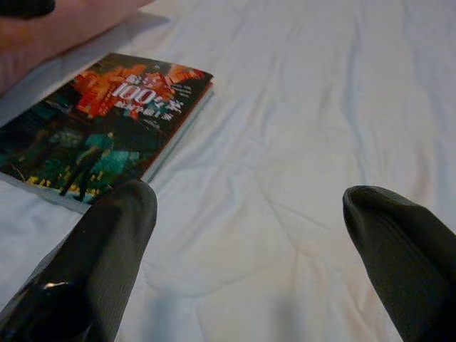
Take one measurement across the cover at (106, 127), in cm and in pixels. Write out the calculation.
True size ≈ 20.5 cm
Opposite edges: (27, 182), (193, 68)
Size in pixels = √((193 − 27)² + (182 − 68)²) = 201 px
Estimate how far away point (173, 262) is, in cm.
21.2
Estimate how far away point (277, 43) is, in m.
0.442
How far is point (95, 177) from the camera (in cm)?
23.1
